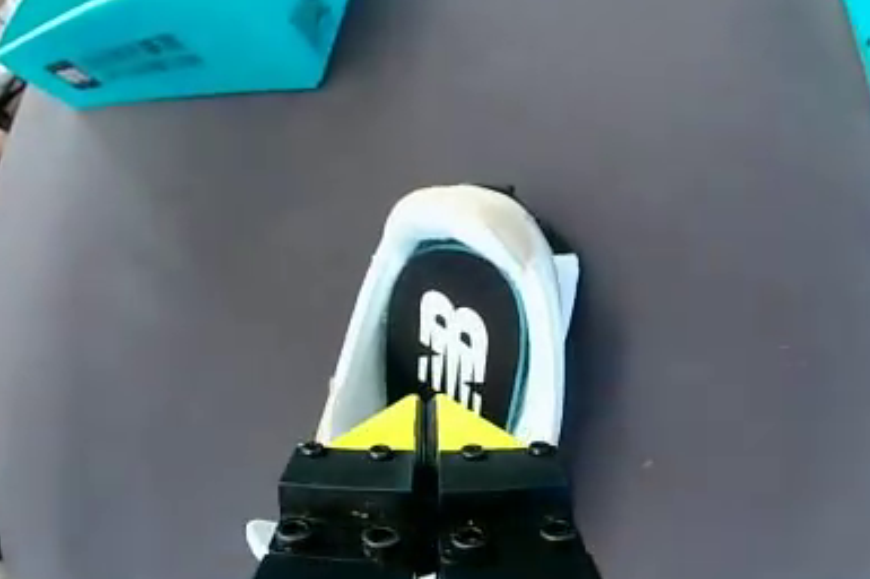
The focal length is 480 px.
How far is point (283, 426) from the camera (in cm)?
27.3
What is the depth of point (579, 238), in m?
0.257
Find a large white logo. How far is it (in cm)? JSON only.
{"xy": [453, 333], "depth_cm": 18.7}
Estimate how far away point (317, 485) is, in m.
0.069
